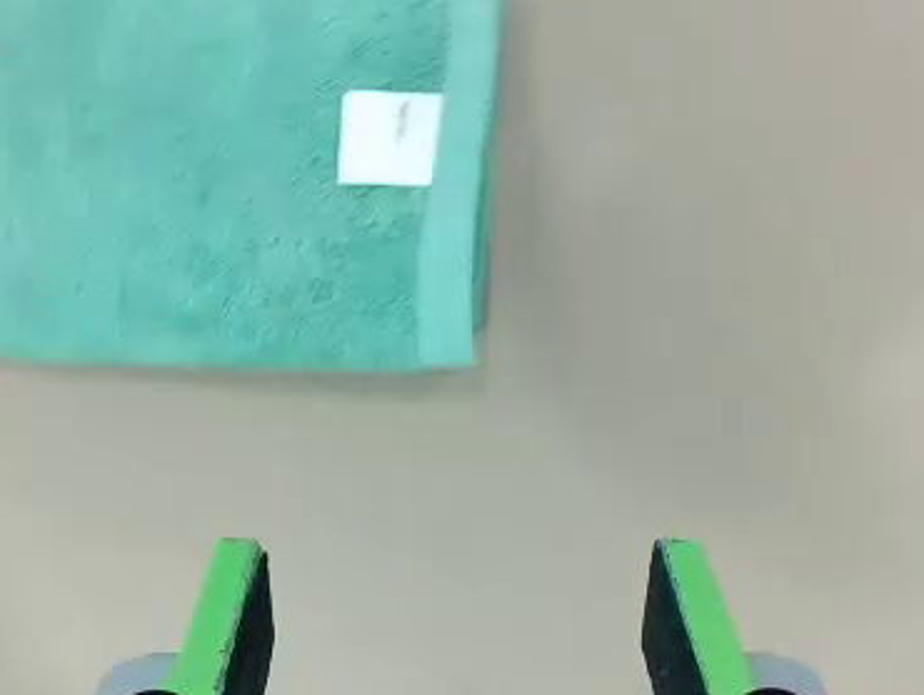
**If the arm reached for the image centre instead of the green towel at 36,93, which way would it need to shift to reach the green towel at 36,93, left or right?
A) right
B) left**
B)

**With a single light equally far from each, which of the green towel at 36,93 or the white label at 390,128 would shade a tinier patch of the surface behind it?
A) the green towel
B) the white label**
B)

